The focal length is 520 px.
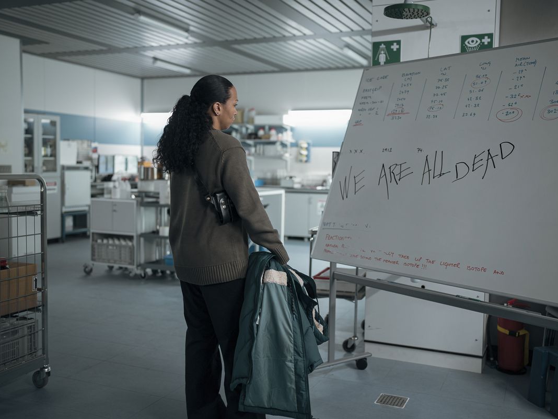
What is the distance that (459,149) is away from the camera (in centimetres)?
234

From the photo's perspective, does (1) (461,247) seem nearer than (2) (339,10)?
Yes

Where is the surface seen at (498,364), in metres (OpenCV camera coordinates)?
(1.38, 0.98, 3.26)

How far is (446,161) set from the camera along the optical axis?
93.6 inches

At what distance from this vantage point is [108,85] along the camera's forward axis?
996 centimetres

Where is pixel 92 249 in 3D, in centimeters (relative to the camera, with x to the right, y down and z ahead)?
(-213, 46, 592)

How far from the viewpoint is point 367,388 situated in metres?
2.94

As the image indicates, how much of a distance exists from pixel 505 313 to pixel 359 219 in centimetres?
80

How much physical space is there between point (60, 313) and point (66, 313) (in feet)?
0.15

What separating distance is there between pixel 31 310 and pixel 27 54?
6720 mm

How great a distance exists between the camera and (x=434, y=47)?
3.23m

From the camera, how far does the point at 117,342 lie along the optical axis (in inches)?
143

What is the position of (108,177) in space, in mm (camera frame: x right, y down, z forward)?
(-3014, -563, 9179)

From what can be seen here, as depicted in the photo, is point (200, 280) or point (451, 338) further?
point (451, 338)

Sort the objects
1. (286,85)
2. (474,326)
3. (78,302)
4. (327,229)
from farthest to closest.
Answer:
(286,85)
(78,302)
(474,326)
(327,229)

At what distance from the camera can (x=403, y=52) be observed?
3.29 m

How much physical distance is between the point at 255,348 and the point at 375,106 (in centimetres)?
146

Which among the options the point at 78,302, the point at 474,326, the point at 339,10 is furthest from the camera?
the point at 339,10

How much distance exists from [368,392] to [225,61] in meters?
6.99

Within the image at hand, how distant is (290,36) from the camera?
276 inches

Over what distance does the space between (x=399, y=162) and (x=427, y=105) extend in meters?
0.31

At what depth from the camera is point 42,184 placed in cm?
274

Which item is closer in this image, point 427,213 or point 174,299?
point 427,213
